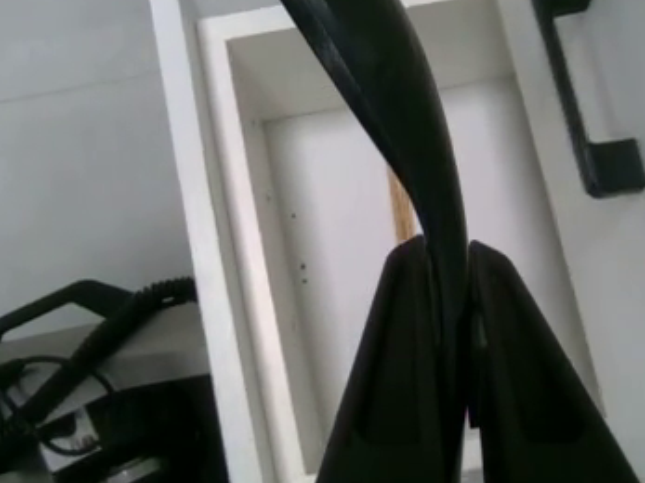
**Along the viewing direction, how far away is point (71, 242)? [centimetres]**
~97.2 centimetres

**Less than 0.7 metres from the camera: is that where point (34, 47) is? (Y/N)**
N

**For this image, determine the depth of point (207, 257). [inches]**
~14.2 inches

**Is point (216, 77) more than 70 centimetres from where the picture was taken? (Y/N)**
N

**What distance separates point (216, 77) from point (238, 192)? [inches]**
~3.2 inches

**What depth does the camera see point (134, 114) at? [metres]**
~0.990 metres

